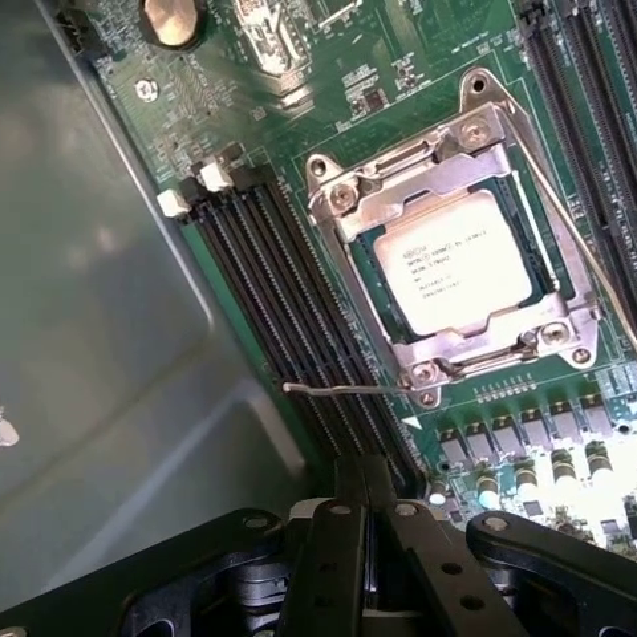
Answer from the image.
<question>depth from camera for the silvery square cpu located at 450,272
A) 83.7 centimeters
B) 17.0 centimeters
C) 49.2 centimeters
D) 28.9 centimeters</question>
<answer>B) 17.0 centimeters</answer>
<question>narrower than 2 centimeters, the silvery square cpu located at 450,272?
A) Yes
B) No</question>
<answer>B) No</answer>
